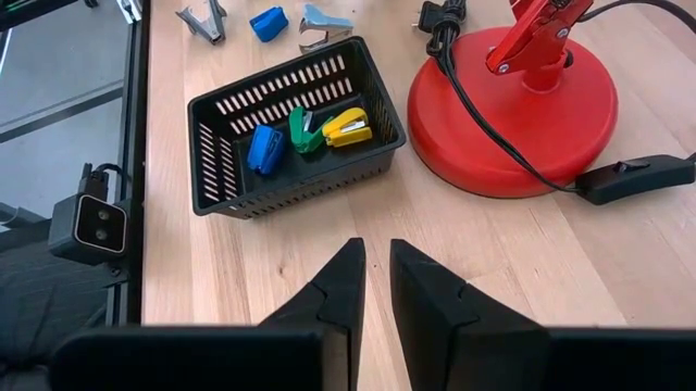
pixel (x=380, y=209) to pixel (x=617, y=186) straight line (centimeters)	15.4
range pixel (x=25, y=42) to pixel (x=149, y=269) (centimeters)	269.9
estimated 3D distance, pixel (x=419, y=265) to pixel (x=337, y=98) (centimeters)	24.6
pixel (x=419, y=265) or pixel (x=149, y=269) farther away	pixel (x=149, y=269)
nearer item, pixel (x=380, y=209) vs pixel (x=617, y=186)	pixel (x=617, y=186)
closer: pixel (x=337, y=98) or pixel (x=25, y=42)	pixel (x=337, y=98)
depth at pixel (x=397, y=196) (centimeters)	27.5
